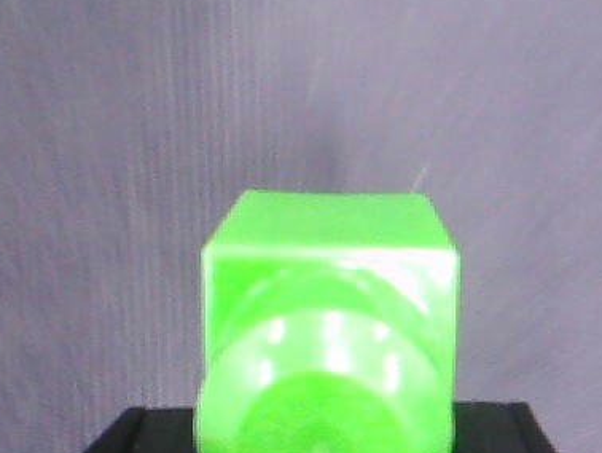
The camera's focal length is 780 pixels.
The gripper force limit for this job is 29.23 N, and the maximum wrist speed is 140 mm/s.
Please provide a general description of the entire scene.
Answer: A bright green, glossy block with a rounded, ring-like shape on its near face is at the bottom centre of the view. Dark gripper parts are partly visible on either side of it at the lower edge. The background is a plain, greyish-purple surface with faint streaks.
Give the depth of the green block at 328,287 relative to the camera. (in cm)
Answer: 9.4
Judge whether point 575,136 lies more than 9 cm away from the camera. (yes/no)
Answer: Yes.
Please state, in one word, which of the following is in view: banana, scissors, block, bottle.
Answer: Block.
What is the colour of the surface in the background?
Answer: Greyish purple.
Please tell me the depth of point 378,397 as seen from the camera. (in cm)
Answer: 8.9
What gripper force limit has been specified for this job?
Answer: 29.23 N.
